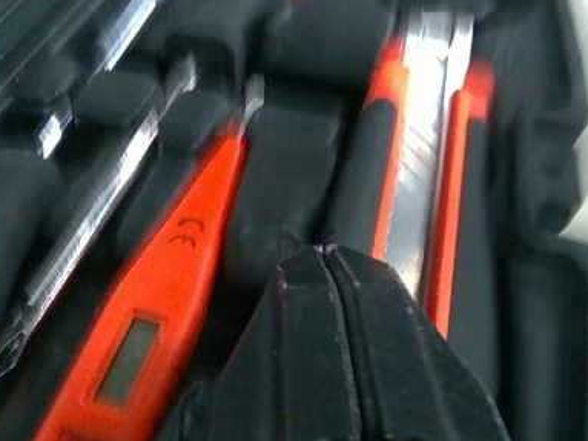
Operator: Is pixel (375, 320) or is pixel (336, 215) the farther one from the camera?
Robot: Pixel (336, 215)
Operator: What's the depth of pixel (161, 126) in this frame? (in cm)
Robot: Approximately 13.6 centimetres
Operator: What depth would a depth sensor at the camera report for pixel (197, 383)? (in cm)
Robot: Approximately 10.0 centimetres
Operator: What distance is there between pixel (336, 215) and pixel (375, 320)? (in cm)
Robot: Approximately 4.9 centimetres
